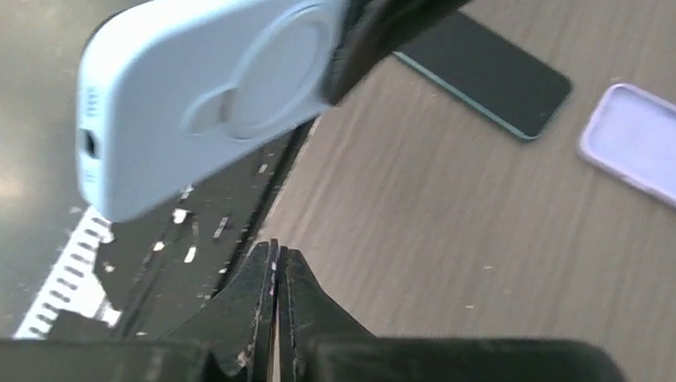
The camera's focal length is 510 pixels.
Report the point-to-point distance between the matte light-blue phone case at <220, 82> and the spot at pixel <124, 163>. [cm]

3.7 centimetres.

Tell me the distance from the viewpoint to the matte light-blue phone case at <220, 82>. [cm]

14.9 centimetres.

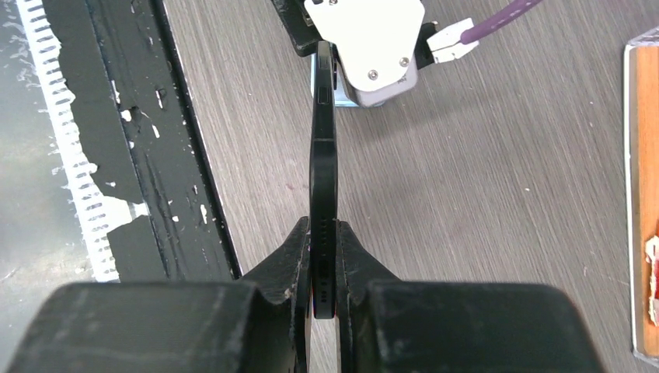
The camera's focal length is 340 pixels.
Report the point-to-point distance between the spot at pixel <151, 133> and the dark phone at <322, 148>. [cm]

29.8 centimetres.

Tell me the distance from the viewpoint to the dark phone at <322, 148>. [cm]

9.5 centimetres.

